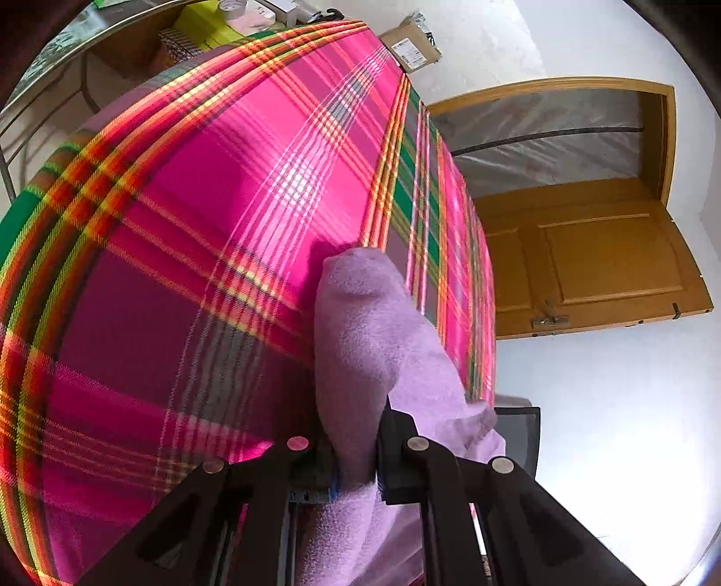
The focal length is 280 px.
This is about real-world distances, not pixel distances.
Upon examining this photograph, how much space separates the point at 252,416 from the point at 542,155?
75.20 inches

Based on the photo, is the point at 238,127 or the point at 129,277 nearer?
the point at 129,277

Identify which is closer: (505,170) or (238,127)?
(238,127)

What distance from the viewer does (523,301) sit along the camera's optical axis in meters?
1.135

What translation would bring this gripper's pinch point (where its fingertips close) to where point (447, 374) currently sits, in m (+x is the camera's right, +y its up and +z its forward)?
(0.059, -0.003, 0.041)

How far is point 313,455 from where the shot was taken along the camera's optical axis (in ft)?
0.265

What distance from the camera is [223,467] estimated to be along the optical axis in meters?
0.065

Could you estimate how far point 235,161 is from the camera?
0.312ft

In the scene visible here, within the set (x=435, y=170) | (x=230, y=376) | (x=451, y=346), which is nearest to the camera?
(x=230, y=376)

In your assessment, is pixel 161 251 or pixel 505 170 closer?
pixel 161 251

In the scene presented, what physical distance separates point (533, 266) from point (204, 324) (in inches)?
57.94

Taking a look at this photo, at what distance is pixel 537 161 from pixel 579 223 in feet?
1.578

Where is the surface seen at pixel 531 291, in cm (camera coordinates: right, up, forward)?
(83.1, 12.1, 113.3)

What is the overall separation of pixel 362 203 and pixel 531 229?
1546 millimetres

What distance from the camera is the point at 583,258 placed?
3.359 feet

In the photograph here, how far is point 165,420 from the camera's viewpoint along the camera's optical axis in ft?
0.217

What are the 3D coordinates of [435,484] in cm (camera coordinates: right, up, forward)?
(2.0, -4.3, 6.0)

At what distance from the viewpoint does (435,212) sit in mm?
328

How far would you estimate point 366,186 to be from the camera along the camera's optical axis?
0.604ft

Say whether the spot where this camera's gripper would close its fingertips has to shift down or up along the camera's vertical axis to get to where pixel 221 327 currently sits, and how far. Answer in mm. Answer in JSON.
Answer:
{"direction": "up", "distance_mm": 31}

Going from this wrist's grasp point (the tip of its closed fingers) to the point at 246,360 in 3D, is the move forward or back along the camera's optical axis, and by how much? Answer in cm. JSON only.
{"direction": "back", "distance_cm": 3.5}

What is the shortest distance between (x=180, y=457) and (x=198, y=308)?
0.165ft

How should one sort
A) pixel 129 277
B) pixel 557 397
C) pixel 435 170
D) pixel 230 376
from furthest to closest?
pixel 557 397, pixel 435 170, pixel 230 376, pixel 129 277

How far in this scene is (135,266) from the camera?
0.207 ft

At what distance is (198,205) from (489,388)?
1.988 ft

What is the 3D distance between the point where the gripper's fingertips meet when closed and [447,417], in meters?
0.075

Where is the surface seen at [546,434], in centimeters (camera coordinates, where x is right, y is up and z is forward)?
(89.7, -56.1, 100.2)
